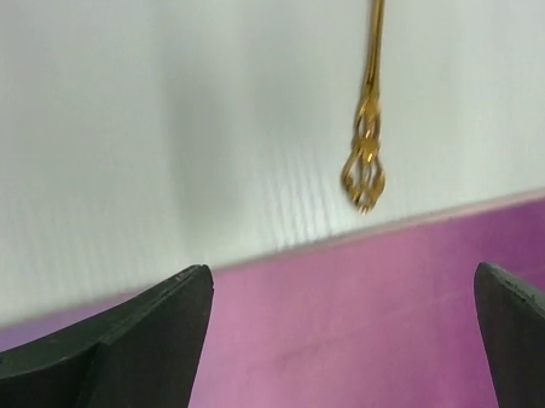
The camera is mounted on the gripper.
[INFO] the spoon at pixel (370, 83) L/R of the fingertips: Right.
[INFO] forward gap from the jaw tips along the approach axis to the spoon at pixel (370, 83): 0.131 m.
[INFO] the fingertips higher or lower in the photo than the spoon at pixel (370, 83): Lower.
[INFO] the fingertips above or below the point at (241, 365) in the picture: Above.
